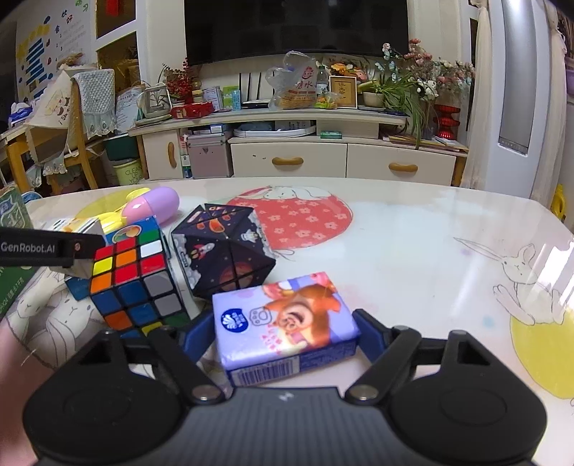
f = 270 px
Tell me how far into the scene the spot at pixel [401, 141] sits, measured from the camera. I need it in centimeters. About 105.5 centimeters.
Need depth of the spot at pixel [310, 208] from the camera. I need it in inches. The camera is 11.3 inches from the spot at pixel [310, 208].
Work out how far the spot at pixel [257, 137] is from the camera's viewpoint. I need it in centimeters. About 113.7 centimeters.
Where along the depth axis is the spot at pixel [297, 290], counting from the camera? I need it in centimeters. Its depth is about 13.2 centimeters.
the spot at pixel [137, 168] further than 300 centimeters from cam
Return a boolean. False
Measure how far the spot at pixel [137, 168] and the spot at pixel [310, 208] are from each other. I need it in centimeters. roughly 151.2 centimeters
